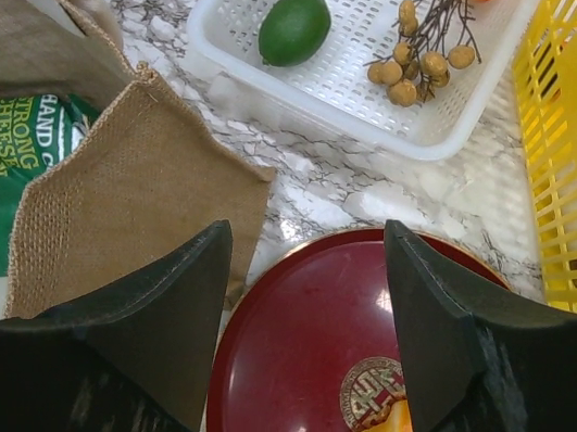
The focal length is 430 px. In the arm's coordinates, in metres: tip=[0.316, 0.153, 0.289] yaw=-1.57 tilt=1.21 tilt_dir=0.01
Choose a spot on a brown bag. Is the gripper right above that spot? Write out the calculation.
Brown bag: at (148, 178)
Spot straight below the gripper: (324, 289)
Error right in the picture ≈ -0.097 m
Error up in the picture ≈ 0.049 m
Picture right, in the arm's axes = (cos(yaw), sin(yaw)) = (cos(-1.57), sin(-1.57)) = (0.001, -1.000)
Picture up, in the arm's axes = (-sin(yaw), cos(yaw)) = (1.000, 0.001)
Move = error right × picture right + error up × picture up = -0.097 × (0.001, -1.000) + 0.049 × (1.000, 0.001) = (0.049, 0.097) m
Target = tip + move = (0.316, 0.153) + (0.049, 0.097) = (0.365, 0.250) m
Distance to move = √(0.049² + 0.097²) = 0.109 m
Lined up (within 0.02 m)? 0.109 ≥ 0.02, so no
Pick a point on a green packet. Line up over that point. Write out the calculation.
Green packet: at (24, 135)
Spot straight below the gripper: (324, 289)
Error right in the picture ≈ -0.232 m
Error up in the picture ≈ 0.110 m
Picture right, in the arm's axes = (cos(yaw), sin(yaw)) = (cos(-1.57), sin(-1.57)) = (0.001, -1.000)
Picture up, in the arm's axes = (-sin(yaw), cos(yaw)) = (1.000, 0.001)
Move = error right × picture right + error up × picture up = -0.232 × (0.001, -1.000) + 0.110 × (1.000, 0.001) = (0.110, 0.232) m
Target = tip + move = (0.316, 0.153) + (0.110, 0.232) = (0.426, 0.385) m
Distance to move = √(0.110² + 0.232²) = 0.257 m
Lined up to begin with (within 0.02 m)? 0.257 ≥ 0.02, so no
